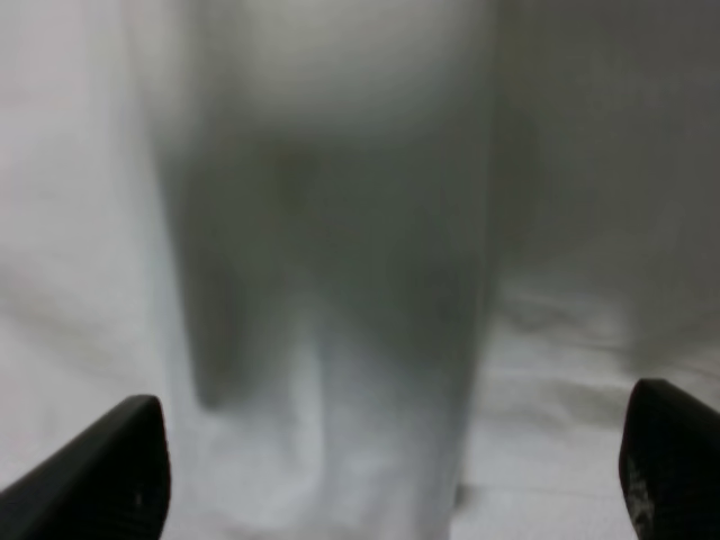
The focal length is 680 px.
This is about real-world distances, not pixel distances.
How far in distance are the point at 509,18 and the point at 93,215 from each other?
0.257ft

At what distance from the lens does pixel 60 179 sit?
0.12m

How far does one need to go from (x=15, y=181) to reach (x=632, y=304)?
10.9 centimetres

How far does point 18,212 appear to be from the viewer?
128 millimetres

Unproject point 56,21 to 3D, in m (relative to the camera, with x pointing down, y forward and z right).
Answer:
(-0.041, 0.113, -0.051)

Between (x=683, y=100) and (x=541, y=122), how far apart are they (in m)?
0.02

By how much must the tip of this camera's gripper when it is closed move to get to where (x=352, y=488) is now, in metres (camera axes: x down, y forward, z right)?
(0.010, 0.005, -0.006)

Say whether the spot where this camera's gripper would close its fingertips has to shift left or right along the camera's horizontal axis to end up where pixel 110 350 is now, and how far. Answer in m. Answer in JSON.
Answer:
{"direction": "left", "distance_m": 0.053}

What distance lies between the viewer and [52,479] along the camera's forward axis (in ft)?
0.30

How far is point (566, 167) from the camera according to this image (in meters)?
0.10

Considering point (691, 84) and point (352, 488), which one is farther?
point (352, 488)

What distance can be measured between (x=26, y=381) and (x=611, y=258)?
4.56 inches

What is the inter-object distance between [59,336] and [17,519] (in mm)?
57

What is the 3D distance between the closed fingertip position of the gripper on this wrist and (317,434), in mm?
13

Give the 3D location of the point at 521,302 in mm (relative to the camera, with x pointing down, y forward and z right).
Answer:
(4, 108, 25)

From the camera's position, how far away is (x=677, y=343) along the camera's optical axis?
105 mm

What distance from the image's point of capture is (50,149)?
12.2cm

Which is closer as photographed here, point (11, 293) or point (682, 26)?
point (682, 26)

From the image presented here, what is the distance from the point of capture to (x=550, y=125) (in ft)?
0.32

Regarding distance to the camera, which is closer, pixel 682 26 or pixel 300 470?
pixel 682 26

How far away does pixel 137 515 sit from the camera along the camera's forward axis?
4.14 inches

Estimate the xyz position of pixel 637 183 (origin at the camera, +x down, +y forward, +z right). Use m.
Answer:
(-0.013, 0.098, 0.038)

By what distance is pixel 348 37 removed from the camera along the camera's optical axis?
0.10m

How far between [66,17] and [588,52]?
0.269 feet
